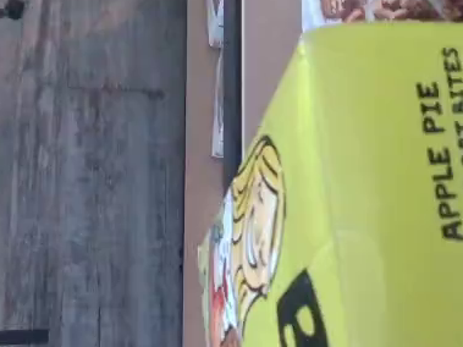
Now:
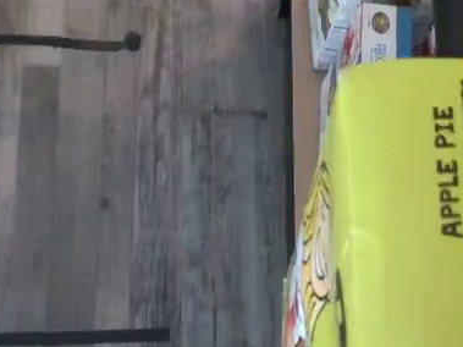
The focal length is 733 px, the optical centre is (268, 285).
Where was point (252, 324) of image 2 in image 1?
[140, 324]
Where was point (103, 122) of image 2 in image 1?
out of view
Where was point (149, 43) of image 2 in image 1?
[33, 10]
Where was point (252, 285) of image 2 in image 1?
[141, 282]
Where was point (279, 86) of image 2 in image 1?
[177, 61]
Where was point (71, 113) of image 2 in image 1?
out of view
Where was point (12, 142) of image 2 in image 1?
out of view
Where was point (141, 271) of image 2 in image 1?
[18, 267]
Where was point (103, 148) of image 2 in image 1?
out of view
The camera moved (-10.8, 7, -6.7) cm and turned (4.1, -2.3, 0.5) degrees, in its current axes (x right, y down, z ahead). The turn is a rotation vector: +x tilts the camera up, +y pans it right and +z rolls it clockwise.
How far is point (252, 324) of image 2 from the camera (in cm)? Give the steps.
Same point in image 1: (140, 324)
Lens distortion: small
Without the rotation = (140, 324) rotated by (-4.1, 2.3, -0.5) degrees = (170, 377)
Disparity in x = 170 − 252 = -82 px
Pixels from centre = 170 − 268 = -98 px
Depth = (focal length × move right − pixels from centre × move ahead) / disparity = (733 × (-10.8) − (-98) × (-6.7)) / (-82) = (-7916.4 − 656.6) / (-82) = -8573 / (-82) = 104.5 cm
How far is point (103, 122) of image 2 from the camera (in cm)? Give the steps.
Same point in image 1: out of view, so can't triangulate
Depth by eye ≈ 112.1 cm
